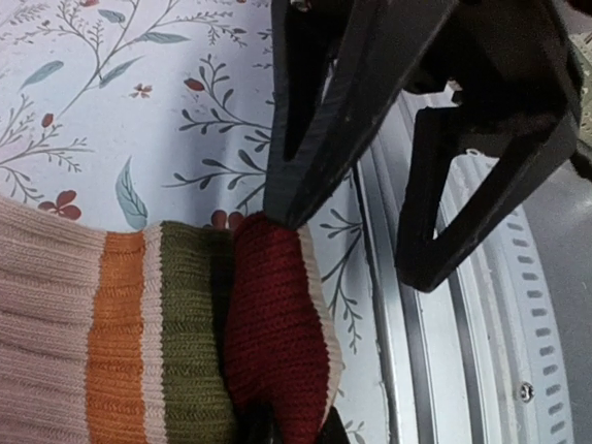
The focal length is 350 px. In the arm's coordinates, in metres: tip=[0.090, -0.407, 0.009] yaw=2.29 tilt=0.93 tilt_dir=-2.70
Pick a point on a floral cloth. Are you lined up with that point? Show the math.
Floral cloth: pixel (122, 113)
Going straight down, the gripper lands at: (285, 418)
Error right in the picture: about -0.075 m
Error up in the picture: about 0.113 m
Picture right, in the arm's axes = (cos(yaw), sin(yaw)) = (cos(2.29), sin(2.29)) = (-0.659, 0.752)
Picture up, in the arm's axes = (-sin(yaw), cos(yaw)) = (-0.752, -0.659)
Move = error right * picture right + error up * picture up = -0.075 * (-0.659, 0.752) + 0.113 * (-0.752, -0.659) = (-0.036, -0.131) m
New position = tip + move = (0.090, -0.407) + (-0.036, -0.131) = (0.054, -0.538) m
Length of the move = sqrt((-0.036)^2 + (-0.131)^2) = 0.136 m
Lined up (within 0.02 m)? 0.136 >= 0.02, so no
